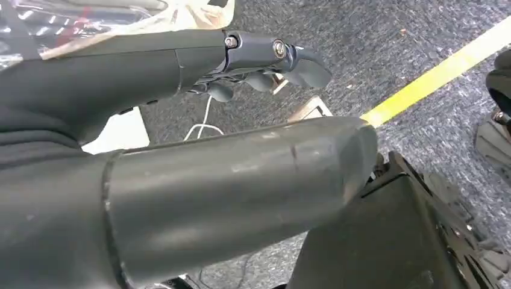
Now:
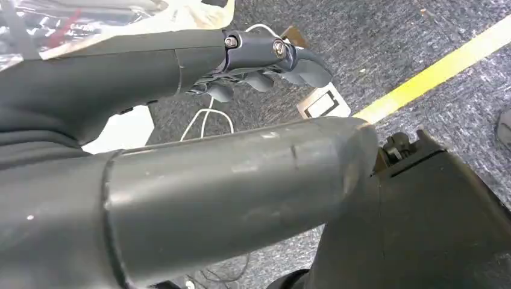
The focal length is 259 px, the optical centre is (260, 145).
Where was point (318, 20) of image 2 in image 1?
[306, 38]
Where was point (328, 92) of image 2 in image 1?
[317, 107]
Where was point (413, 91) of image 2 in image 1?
[397, 106]
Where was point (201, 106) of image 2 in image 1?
[195, 122]
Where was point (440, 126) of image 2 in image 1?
[424, 139]
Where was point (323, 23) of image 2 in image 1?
[310, 42]
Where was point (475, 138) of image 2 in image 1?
[456, 150]
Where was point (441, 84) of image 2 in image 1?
[422, 99]
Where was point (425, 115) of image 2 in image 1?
[409, 128]
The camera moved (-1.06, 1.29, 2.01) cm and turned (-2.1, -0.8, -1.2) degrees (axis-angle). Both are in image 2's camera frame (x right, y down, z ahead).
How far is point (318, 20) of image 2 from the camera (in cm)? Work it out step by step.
Same point in image 1: (306, 38)
Lens distortion: small
Corrected for the turn = (306, 38) rotated by (2.1, 0.8, 1.2) degrees = (313, 27)
Shift in y = 27 - 20 = 7 px, too small to triangulate
Depth ≈ 69.9 cm
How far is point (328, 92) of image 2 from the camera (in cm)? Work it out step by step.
Same point in image 1: (317, 107)
Lens distortion: small
Corrected for the turn = (317, 107) rotated by (2.1, 0.8, 1.2) degrees = (322, 98)
Shift in x = 322 - 328 = -6 px, too small to triangulate
Depth ≈ 66.8 cm
